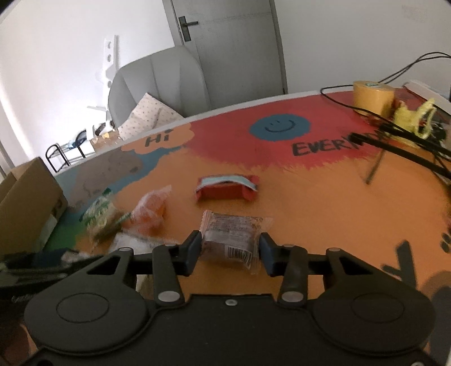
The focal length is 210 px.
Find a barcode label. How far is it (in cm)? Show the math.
Location: (234, 253)
Edge pixels: (225, 249), (251, 261)
Apparent size = sqrt((251 - 225)^2 + (261 - 249)^2) = 29 px
Actual size: about 1.8 cm
Depth = focal length * actual size / apparent size = 210 * 1.8 / 29 = 13.0 cm
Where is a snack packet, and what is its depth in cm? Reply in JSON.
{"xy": [229, 238], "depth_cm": 12.8}
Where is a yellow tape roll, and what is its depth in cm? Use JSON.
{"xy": [375, 97], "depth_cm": 26.0}
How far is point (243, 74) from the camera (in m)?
1.642
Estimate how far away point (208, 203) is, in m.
0.216
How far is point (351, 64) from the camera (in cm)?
76.7
